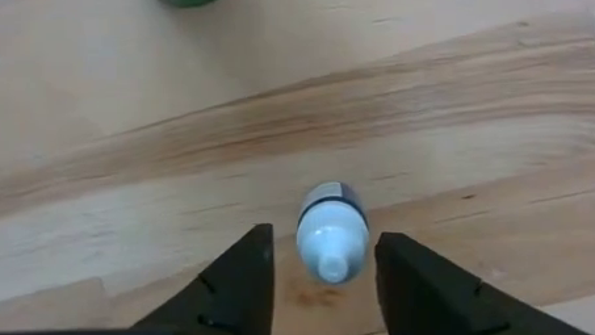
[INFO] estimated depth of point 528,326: 6.1 cm
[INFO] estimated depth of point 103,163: 13.7 cm
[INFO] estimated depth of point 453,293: 7.1 cm
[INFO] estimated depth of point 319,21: 12.6 cm
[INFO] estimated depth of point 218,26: 12.8 cm
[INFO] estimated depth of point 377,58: 12.7 cm
